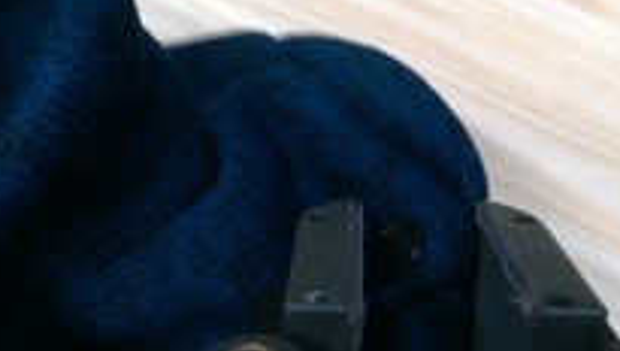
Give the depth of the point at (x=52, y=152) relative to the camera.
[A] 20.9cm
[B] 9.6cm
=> B
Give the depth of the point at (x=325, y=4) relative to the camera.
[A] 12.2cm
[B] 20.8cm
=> B
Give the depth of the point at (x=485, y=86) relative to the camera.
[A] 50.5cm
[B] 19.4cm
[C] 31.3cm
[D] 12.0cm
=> B
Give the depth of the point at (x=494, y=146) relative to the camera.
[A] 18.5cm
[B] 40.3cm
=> A
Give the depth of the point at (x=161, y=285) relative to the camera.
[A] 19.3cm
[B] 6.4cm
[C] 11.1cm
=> C
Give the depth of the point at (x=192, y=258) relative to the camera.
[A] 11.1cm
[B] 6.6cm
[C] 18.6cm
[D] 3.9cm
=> A
